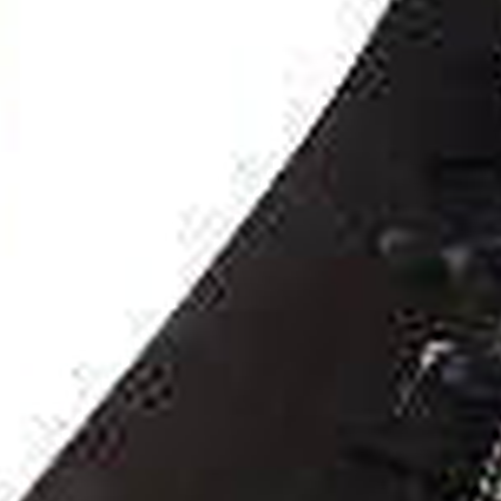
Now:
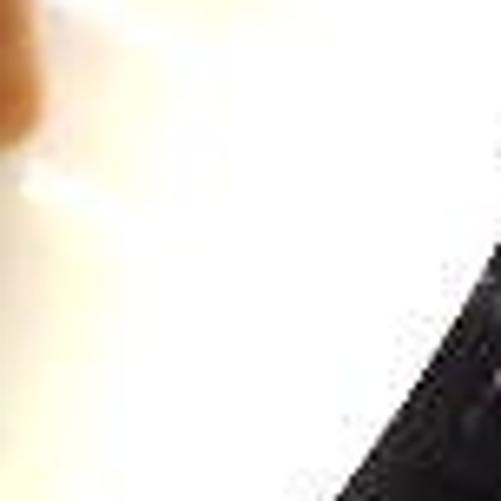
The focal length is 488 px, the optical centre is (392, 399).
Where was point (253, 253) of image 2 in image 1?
[42, 126]
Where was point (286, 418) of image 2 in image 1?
[77, 281]
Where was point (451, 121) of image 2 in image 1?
[254, 20]
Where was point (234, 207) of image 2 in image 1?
[26, 88]
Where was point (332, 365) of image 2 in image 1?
[125, 233]
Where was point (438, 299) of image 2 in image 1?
[243, 180]
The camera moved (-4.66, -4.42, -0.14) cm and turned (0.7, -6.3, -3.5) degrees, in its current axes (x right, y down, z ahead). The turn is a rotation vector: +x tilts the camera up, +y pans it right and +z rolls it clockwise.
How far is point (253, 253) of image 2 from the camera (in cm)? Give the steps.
Same point in image 1: (42, 126)
Lens distortion: too large to triangulate
Depth ≈ 12.0 cm
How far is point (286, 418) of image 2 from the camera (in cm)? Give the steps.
Same point in image 1: (77, 281)
Lens distortion: too large to triangulate
Depth ≈ 13.9 cm
